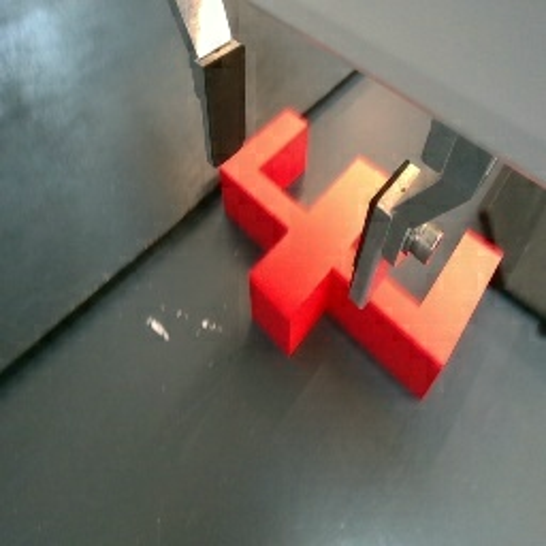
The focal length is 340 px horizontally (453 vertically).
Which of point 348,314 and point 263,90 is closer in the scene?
point 348,314

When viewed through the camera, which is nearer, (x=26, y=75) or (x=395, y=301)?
(x=395, y=301)

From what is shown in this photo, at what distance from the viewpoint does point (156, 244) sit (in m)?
0.23

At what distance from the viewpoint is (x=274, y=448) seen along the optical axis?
0.537ft

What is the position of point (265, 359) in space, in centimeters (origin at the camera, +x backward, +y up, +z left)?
(-18.7, -3.5, 0.1)

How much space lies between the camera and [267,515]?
0.493 feet

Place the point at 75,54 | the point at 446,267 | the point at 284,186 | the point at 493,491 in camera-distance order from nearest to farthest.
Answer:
the point at 493,491
the point at 446,267
the point at 75,54
the point at 284,186

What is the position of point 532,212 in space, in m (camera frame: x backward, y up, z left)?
(-0.215, 0.031, -0.173)

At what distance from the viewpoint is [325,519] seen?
5.86 inches

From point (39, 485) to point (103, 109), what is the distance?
160mm

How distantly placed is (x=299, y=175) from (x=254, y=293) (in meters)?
0.10

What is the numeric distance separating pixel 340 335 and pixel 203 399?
0.08 m

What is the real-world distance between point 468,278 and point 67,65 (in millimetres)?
244

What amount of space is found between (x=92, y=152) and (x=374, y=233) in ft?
0.57

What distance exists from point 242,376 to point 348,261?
74 millimetres

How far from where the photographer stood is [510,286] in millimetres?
197

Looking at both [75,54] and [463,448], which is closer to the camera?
[463,448]

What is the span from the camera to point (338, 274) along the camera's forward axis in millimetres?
177

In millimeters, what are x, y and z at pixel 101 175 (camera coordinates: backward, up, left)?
(-204, 46, 102)

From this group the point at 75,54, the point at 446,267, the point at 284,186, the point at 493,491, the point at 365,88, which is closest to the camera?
the point at 493,491

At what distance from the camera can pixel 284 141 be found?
229 millimetres

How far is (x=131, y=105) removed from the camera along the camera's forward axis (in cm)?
21.4

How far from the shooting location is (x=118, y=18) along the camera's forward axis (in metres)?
0.21
